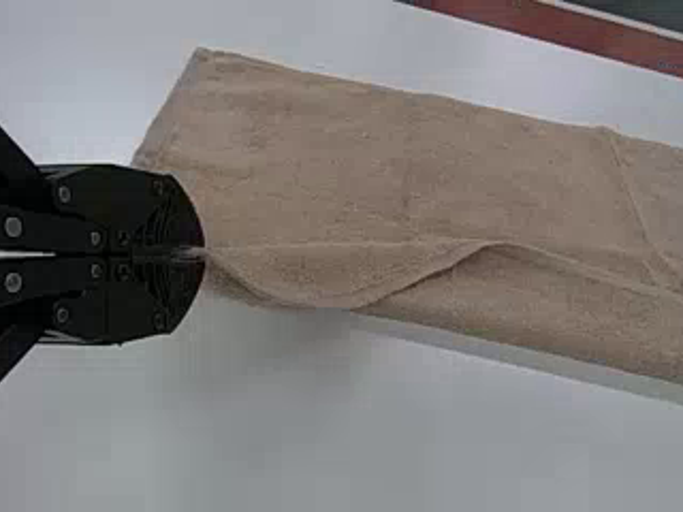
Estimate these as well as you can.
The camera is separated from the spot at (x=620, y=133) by 17.4 in.
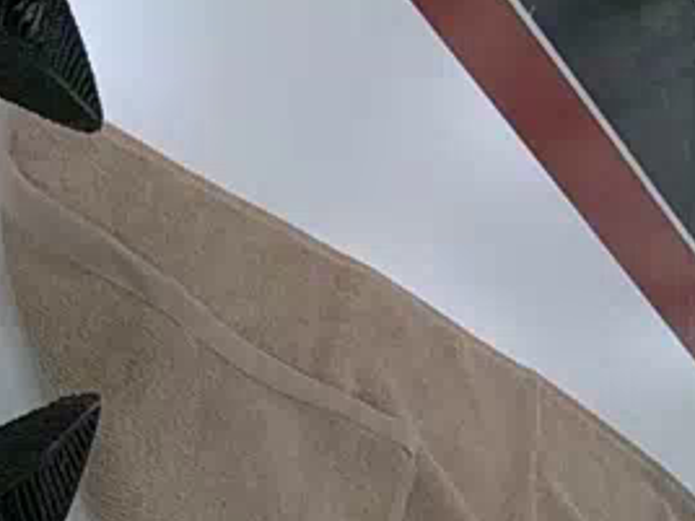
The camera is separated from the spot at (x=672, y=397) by 23.4 in.
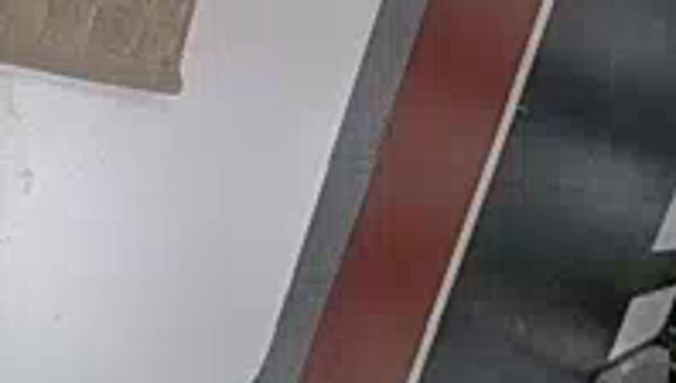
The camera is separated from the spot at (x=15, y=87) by 12.7 in.
